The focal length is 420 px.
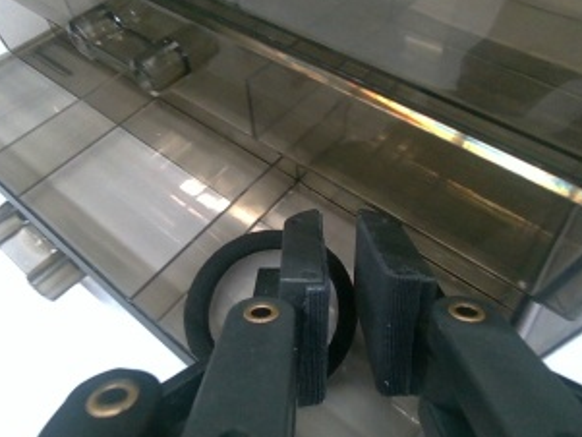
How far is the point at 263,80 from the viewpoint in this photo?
0.286 ft

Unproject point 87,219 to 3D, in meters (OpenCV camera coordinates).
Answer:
(-0.067, 0.000, 0.138)

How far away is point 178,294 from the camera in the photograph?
0.402ft

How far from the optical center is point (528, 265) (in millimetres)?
75

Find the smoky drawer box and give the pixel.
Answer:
(463, 103)

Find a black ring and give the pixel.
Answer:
(211, 281)

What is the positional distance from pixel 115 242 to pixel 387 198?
90 millimetres

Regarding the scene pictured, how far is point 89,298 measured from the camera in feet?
0.410

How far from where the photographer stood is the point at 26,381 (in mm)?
112

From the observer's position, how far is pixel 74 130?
16.0cm

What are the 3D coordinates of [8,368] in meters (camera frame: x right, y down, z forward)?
(-0.077, 0.041, 0.114)

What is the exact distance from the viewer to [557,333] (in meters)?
0.082

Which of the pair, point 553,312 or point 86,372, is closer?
point 553,312

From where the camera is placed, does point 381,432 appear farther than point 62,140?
No

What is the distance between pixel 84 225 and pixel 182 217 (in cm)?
3.2

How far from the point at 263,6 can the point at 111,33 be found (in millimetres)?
52

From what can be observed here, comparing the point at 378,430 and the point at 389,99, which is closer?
the point at 389,99

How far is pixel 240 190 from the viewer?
0.144 m
